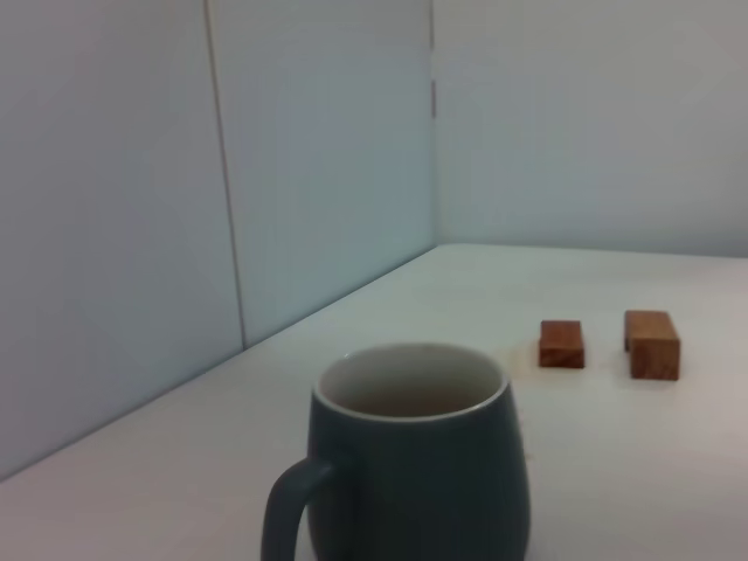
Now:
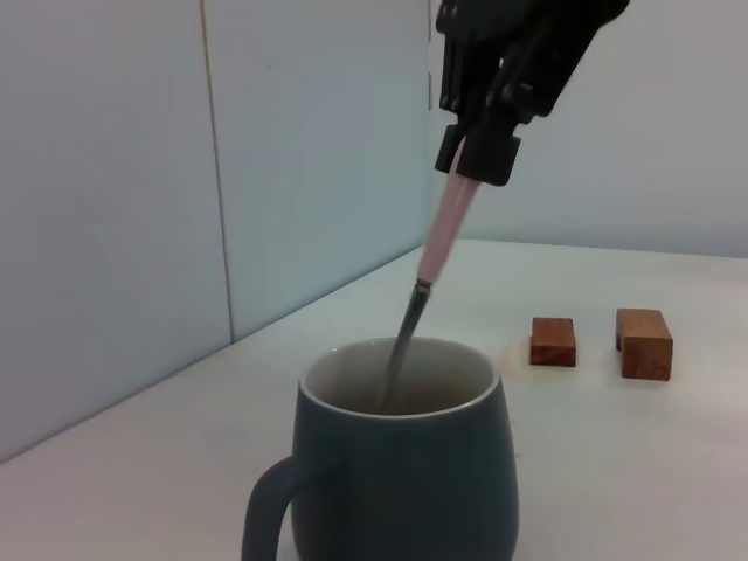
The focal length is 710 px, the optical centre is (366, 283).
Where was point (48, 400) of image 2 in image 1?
[67, 408]
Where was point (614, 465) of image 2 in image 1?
[623, 465]
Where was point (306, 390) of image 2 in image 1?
[320, 395]
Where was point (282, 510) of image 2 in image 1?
[299, 512]
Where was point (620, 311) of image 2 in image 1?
[628, 313]
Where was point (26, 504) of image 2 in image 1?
[47, 509]
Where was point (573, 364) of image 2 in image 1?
[582, 365]
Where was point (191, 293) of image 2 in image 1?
[204, 301]
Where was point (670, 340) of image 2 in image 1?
[677, 341]
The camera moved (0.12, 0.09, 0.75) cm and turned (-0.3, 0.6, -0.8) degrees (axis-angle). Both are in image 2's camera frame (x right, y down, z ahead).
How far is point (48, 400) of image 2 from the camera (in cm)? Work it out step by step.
Match in image 1: (67, 408)
Lens distortion: small
Corrected for the turn = (67, 408) rotated by (0.3, -0.6, 0.8) degrees = (57, 400)
Parallax in x = 57 − 48 = 9 px, too small to triangulate
Estimated depth ≈ 42.1 cm
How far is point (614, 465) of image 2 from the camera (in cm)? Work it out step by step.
Match in image 1: (623, 465)
Lens distortion: small
Corrected for the turn = (623, 465) rotated by (0.3, -0.6, 0.8) degrees = (612, 464)
Parallax in x = 612 − 614 = -2 px, too small to triangulate
Estimated depth ≈ 36.6 cm
